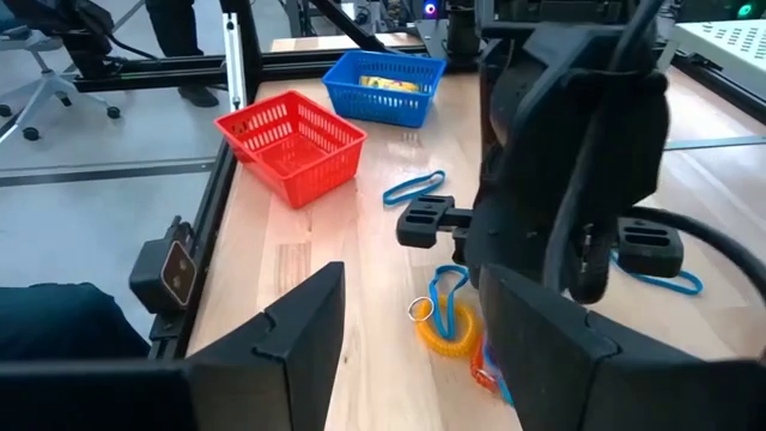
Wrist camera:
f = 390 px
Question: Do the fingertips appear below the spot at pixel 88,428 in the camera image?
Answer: Nope.

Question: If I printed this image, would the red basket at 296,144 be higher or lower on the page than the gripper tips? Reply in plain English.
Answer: In the image, the red basket at 296,144 appears higher than the gripper tips.

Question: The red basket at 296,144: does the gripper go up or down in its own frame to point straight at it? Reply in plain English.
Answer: For pointing at the red basket at 296,144, the required vertical shift in gripper coordinates is down.

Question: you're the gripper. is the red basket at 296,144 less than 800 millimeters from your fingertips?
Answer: Yep

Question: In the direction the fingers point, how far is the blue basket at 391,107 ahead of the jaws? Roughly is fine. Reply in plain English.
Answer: Only counting the approach direction, the blue basket at 391,107 is forward of the fingertip plane by 448 millimeters.

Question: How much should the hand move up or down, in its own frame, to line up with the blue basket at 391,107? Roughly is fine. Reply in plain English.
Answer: Viewed through the wrist-mounted camera, the blue basket at 391,107 is displaced vertically from the gripper's boresight by 5 millimeters up.

